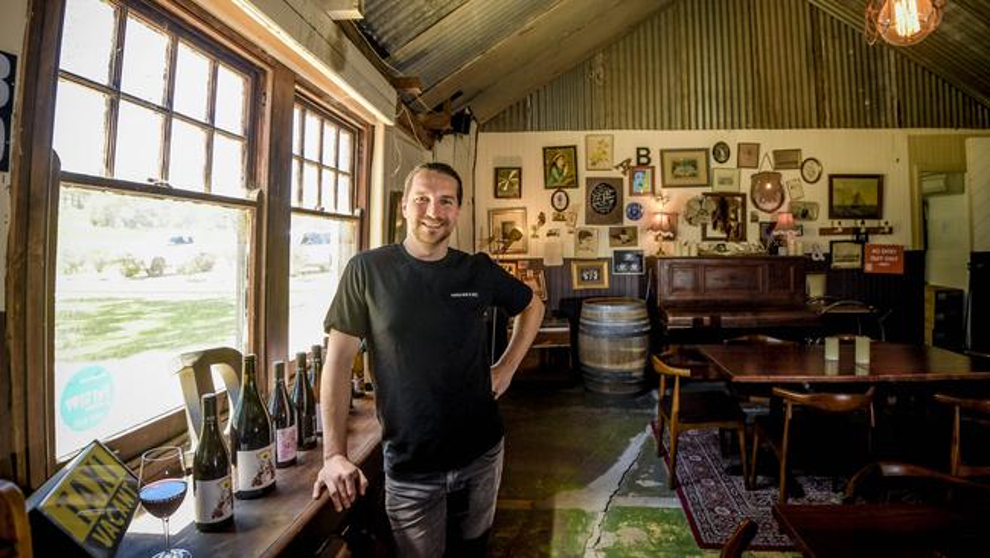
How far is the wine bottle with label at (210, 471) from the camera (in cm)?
130.7
